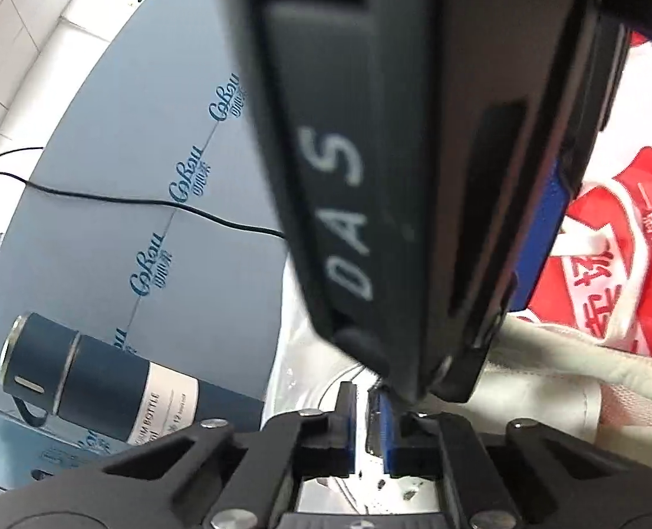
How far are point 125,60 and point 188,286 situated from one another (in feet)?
0.739

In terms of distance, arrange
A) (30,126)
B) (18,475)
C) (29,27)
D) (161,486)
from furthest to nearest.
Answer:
(30,126), (29,27), (18,475), (161,486)

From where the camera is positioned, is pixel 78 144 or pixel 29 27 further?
pixel 29 27

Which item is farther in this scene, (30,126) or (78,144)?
(30,126)

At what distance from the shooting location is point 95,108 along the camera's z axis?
34.5cm

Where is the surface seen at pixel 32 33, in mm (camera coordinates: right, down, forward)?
(-2559, -2008, 2795)

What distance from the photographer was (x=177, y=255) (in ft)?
1.222

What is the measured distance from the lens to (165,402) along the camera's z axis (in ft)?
0.955

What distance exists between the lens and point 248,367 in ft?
1.295

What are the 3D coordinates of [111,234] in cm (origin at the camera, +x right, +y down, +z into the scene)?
(-18.4, -2.7, 34.8)

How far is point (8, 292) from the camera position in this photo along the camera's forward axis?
303mm

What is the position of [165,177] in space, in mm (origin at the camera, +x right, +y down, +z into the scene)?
(-143, -78, 371)

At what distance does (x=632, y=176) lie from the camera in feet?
0.520

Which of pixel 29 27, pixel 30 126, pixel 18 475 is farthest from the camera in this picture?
pixel 30 126

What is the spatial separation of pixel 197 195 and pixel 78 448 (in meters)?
0.280

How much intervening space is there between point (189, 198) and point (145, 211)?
4.1cm

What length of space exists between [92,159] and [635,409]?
0.405 metres

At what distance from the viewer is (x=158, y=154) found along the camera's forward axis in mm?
370

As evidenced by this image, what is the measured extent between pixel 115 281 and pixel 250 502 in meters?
0.330

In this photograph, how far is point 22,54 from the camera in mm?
2837

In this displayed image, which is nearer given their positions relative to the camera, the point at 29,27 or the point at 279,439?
the point at 279,439

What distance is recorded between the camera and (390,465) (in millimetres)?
95

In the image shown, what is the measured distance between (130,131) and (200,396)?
0.238m
